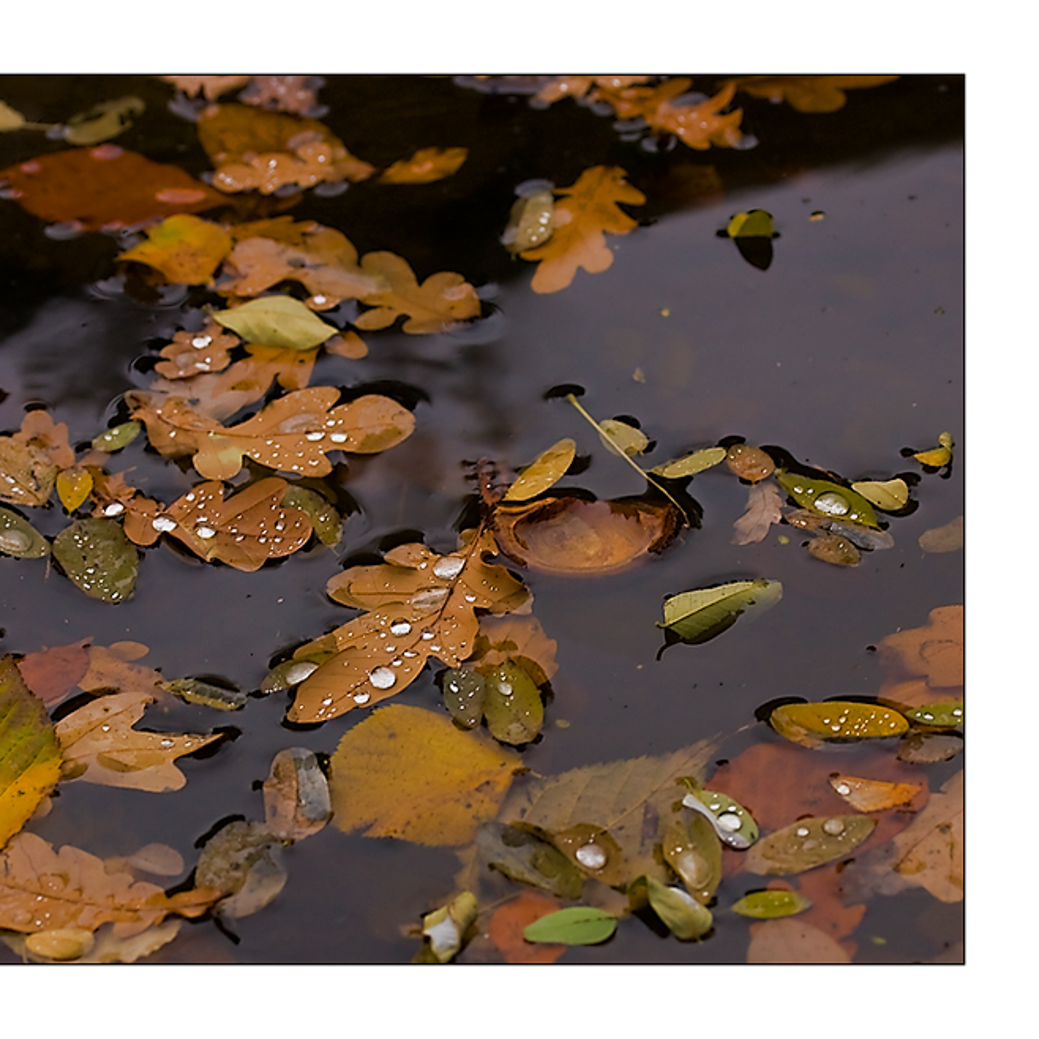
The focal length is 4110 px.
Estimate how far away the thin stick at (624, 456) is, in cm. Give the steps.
Edges: (566, 395), (684, 515)
Real size ≈ 5.3 cm
Size in pixels = √((684 − 566)² + (515 − 395)²) = 168 px
Distance = focal length × real size ÷ size in pixels = 4110 × 5.3 ÷ 168 = 129.7 cm
